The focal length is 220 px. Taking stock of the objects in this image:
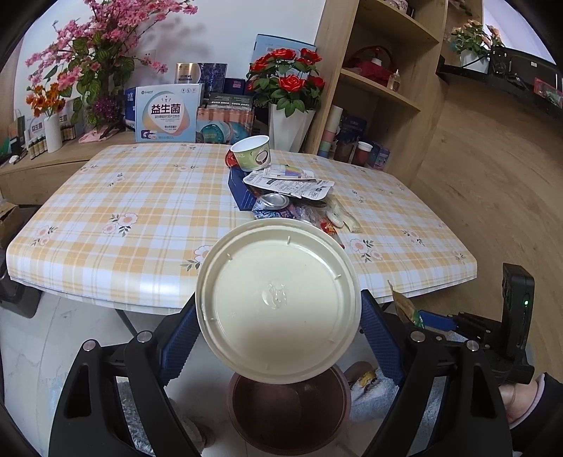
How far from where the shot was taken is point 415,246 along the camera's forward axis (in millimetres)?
437

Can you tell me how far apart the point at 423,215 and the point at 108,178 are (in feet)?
3.040

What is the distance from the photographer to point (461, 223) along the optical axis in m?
0.625

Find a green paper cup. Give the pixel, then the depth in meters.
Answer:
(252, 153), 0.413 meters

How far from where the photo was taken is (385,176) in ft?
2.684

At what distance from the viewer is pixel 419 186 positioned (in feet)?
2.797

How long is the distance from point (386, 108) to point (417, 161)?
1.064 ft

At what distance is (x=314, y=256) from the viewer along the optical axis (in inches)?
4.74

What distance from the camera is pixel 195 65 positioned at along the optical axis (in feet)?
2.047

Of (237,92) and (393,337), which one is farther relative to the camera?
(237,92)

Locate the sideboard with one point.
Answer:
(64,157)

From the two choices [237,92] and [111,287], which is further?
[237,92]

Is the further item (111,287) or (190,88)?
(190,88)

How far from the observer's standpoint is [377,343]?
8.0 cm

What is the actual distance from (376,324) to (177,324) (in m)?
0.086

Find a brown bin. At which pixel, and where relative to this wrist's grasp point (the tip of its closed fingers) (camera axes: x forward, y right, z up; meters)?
(289, 415), offset (0.348, 0.028, -0.509)

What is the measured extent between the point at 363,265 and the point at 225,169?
397 millimetres

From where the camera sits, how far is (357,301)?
10.0 cm

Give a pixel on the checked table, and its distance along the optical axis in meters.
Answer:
[141,211], 0.335 meters

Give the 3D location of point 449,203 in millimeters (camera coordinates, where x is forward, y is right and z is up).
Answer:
(681, 697, 124)

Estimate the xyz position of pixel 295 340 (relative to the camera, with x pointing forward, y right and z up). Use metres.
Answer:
(0.096, 0.007, -0.052)

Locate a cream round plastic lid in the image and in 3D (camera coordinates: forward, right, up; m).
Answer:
(278, 299), at (0.106, -0.001, -0.033)
